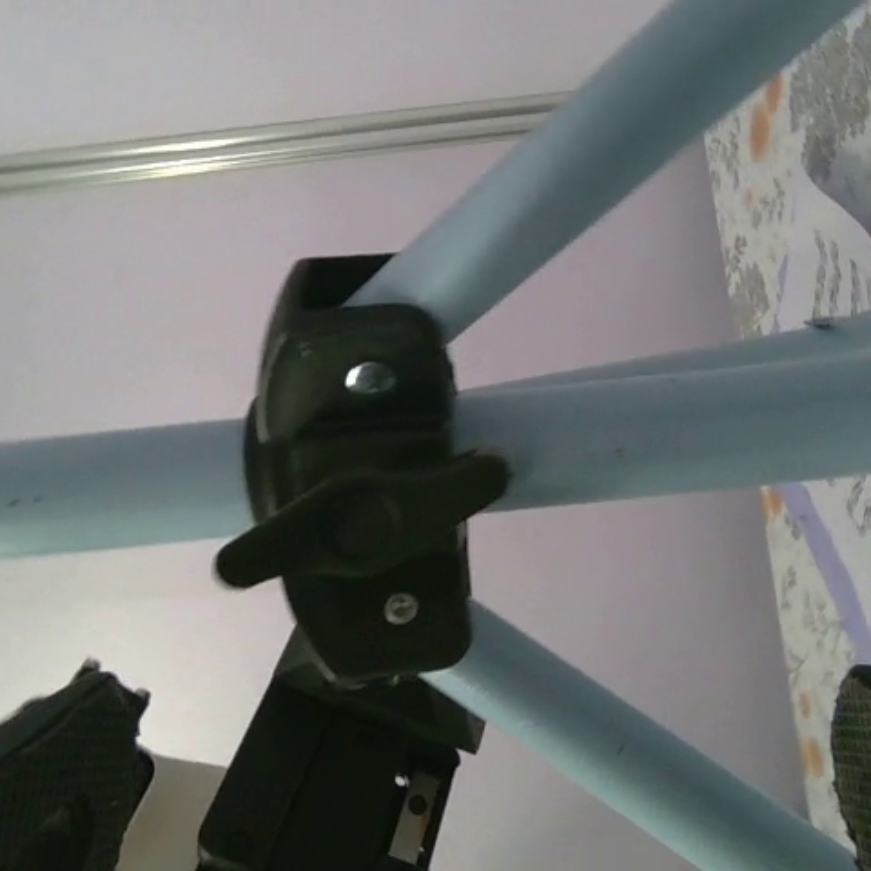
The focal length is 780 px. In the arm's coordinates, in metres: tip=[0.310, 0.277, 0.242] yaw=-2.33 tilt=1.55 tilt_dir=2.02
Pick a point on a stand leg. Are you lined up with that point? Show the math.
Stand leg: pixel (639, 770)
Spot straight below the gripper: right of the image
Error right in the image: about 0.015 m (measured parallel to the ground, though from here the point appears left of the landing spot)
Error up in the image: about -0.015 m
Image right, in the arm's axes = (cos(yaw), sin(yaw)) = (cos(-2.33), sin(-2.33)) = (-0.688, -0.725)
Image up, in the arm's axes = (-sin(yaw), cos(yaw)) = (0.725, -0.688)
Move = error right * image right + error up * image up = 0.015 * (-0.688, -0.725) + (-0.015) * (0.725, -0.688) = (-0.021, -0.001) m
New position = tip + move = (0.310, 0.277) + (-0.021, -0.001) = (0.289, 0.276) m
Length of the move = sqrt((-0.021)^2 + (-0.001)^2) = 0.021 m
Lined up (within 0.02 m)? 0.021 >= 0.02, so no
